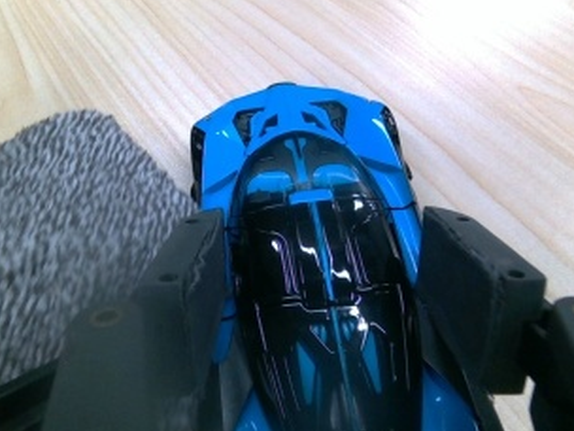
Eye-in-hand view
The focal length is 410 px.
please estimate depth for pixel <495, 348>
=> Along the camera's viewing axis, pixel <495, 348> is 6.8 centimeters out.
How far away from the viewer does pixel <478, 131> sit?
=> Relative to the camera, pixel <478, 131> sits at a depth of 16.0 centimeters.
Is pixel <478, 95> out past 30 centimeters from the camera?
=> no
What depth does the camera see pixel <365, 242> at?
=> From the viewpoint of this photo, pixel <365, 242> is 8.7 centimeters away.
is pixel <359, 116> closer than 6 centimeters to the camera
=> no
